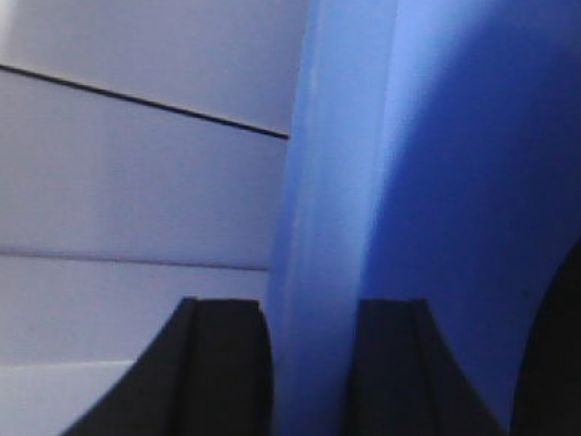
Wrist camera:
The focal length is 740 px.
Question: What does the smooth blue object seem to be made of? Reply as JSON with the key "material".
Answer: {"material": "plastic"}

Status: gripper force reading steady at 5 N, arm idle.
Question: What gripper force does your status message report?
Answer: 5 N

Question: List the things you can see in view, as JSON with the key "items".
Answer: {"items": ["blue object with a rounded rim", "pale grey panels with dark seams", "two dark gripper fingers", "black area at the right edge"]}

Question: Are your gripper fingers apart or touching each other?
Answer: Apart

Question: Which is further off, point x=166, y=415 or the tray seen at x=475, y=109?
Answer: the tray seen at x=475, y=109

